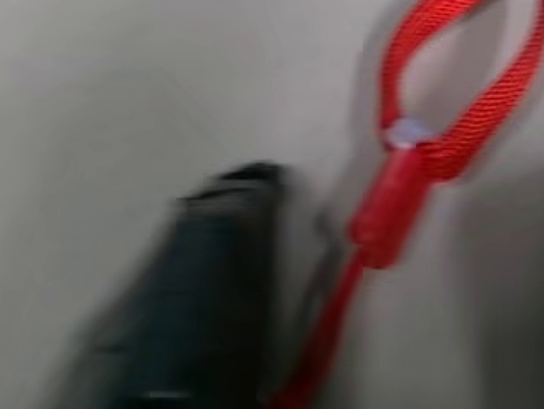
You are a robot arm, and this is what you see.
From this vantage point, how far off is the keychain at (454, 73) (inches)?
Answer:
It's roughly 4.4 inches from the lens.
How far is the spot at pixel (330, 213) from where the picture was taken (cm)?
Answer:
I'd estimate 10.3 centimetres.
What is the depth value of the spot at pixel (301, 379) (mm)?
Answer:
Roughly 90 millimetres from the viewpoint.
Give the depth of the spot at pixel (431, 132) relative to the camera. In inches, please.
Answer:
About 4.1 inches.
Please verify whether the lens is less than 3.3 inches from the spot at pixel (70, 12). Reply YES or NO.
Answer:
NO
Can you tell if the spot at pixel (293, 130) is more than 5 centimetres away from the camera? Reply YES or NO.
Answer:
YES
